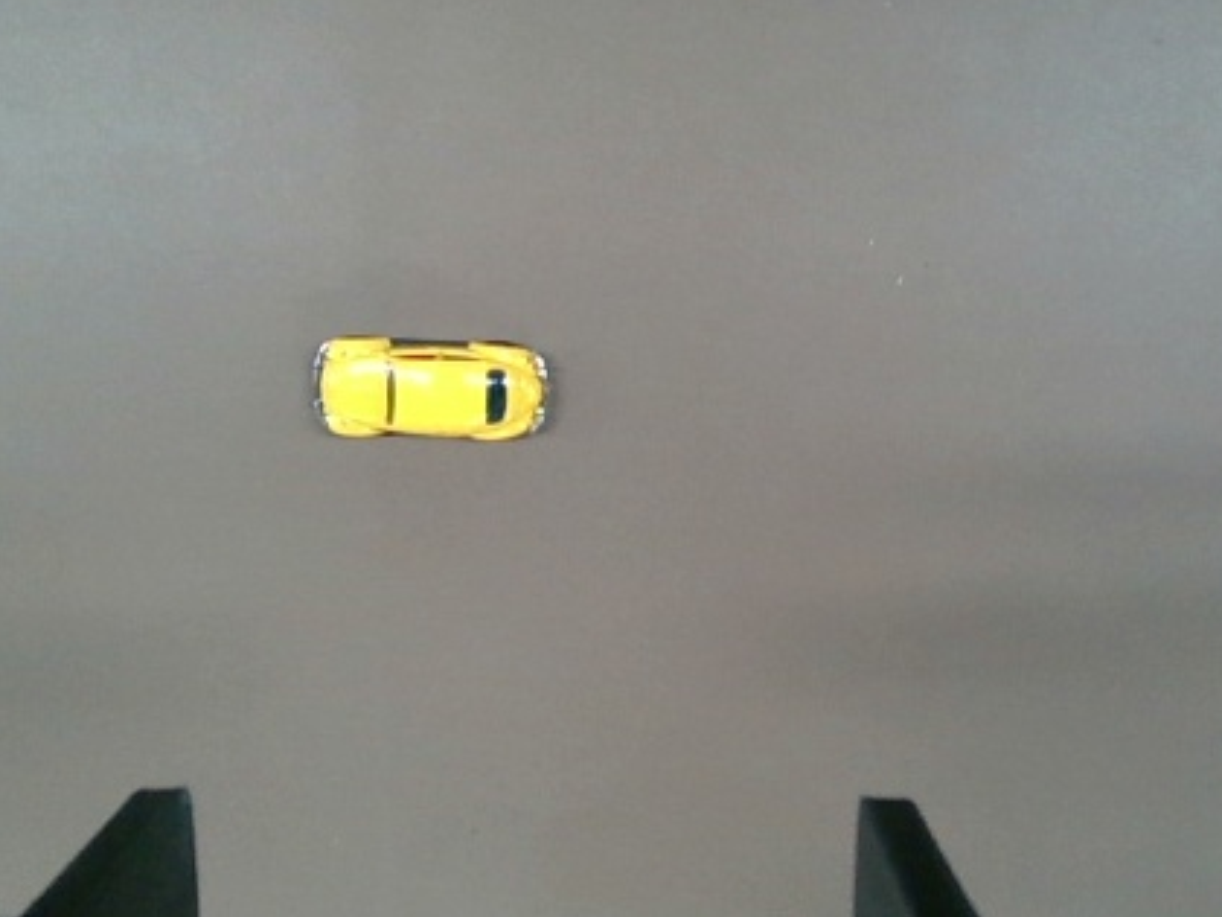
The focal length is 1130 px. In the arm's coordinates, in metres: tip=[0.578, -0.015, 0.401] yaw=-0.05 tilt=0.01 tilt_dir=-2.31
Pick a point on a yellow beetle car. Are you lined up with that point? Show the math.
Yellow beetle car: at (481, 391)
Where the gripper would land: (585, 433)
Gap right in the picture ≈ -0.047 m
Gap up in the picture ≈ 0.025 m
Picture right, in the arm's axes = (cos(yaw), sin(yaw)) = (cos(-0.05), sin(-0.05)) = (0.999, -0.050)
Picture up, in the arm's axes = (-sin(yaw), cos(yaw)) = (0.050, 0.999)
Move = gap right * picture right + gap up * picture up = -0.047 * (0.999, -0.050) + 0.025 * (0.050, 0.999) = (-0.046, 0.027) m
New position = tip + move = (0.578, -0.015) + (-0.046, 0.027) = (0.532, 0.012) m
Distance to move = sqrt((-0.046)^2 + 0.027^2) = 0.053 m
Lined up (within 0.02 m)? 0.053 >= 0.02, so no
